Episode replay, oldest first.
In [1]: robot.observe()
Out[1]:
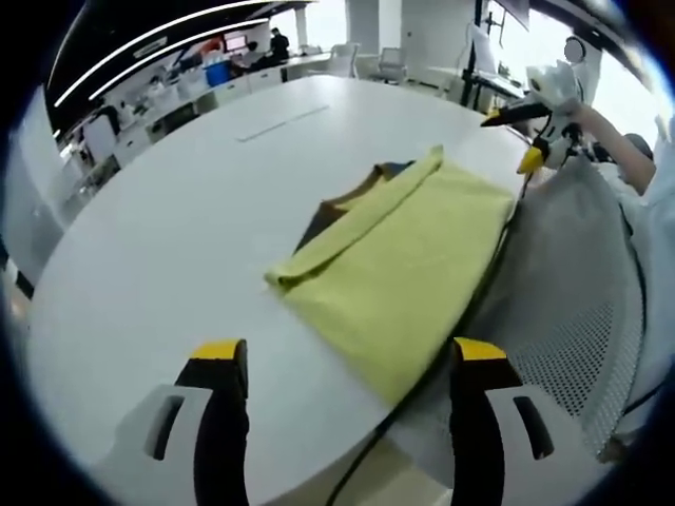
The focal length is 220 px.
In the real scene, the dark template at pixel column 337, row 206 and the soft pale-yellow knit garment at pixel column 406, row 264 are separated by 12 cm, point to point.
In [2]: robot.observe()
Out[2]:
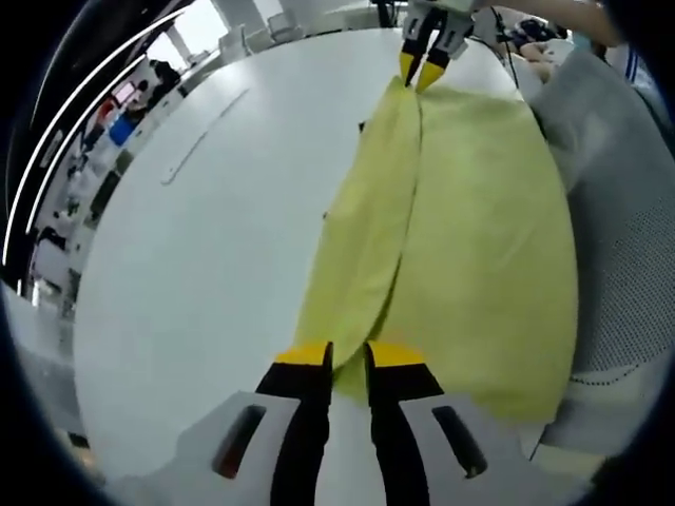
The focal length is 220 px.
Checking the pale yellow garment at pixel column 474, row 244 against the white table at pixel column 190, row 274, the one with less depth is the pale yellow garment.
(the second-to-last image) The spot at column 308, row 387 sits 17 cm from the camera.
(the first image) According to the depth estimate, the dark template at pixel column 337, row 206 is 30 cm from the camera.
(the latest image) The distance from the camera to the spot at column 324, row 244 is 17 cm.
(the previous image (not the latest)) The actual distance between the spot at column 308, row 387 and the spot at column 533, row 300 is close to 28 cm.
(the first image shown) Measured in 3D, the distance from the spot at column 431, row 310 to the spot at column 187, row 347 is 26 cm.
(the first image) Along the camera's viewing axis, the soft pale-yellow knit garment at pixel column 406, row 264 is 24 cm out.
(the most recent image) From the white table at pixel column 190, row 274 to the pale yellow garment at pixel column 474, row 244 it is 27 cm.
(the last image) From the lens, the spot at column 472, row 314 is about 13 cm away.
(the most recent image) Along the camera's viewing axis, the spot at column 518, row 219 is 14 cm out.
